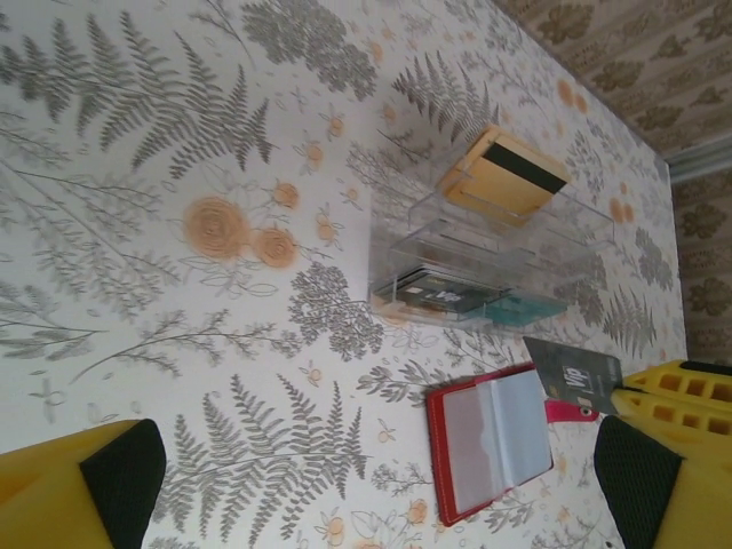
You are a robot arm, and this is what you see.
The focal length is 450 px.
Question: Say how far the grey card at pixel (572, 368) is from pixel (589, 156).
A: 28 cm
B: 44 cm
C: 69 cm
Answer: B

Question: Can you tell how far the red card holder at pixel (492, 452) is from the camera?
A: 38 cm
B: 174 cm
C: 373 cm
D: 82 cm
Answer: A

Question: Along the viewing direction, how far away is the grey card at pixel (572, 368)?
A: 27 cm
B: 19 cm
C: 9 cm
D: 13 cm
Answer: A

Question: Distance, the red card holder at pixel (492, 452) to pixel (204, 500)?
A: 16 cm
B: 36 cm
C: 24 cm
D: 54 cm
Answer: C

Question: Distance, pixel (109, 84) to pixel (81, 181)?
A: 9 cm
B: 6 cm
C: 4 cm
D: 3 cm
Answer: B

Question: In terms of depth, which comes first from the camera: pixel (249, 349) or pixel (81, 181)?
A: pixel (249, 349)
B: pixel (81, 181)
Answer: B

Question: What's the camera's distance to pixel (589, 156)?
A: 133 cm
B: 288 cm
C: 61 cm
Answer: C

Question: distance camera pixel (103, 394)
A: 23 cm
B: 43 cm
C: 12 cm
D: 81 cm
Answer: A

